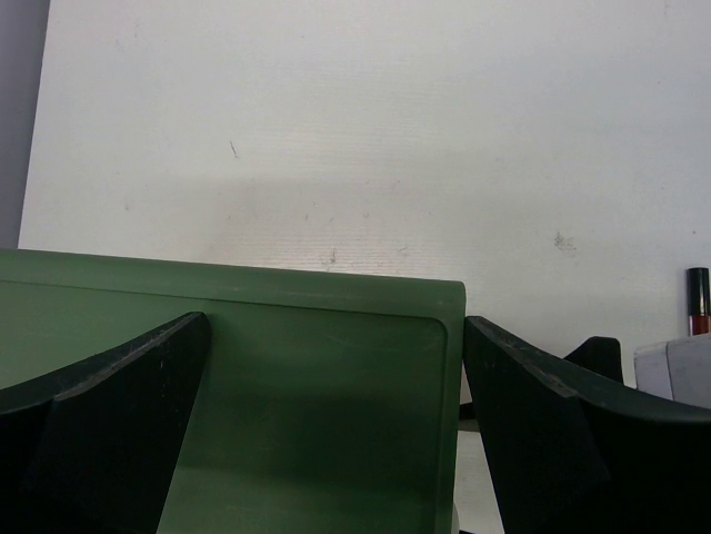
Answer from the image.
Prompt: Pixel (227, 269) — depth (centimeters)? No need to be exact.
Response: 15 centimeters

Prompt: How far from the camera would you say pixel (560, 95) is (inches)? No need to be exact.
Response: 15 inches

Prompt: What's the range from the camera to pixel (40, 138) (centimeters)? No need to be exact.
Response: 41 centimeters

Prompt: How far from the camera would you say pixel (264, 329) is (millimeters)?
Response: 147 millimeters

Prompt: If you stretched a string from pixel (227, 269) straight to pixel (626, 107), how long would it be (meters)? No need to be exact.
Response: 0.39 meters

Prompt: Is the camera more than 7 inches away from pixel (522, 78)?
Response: yes

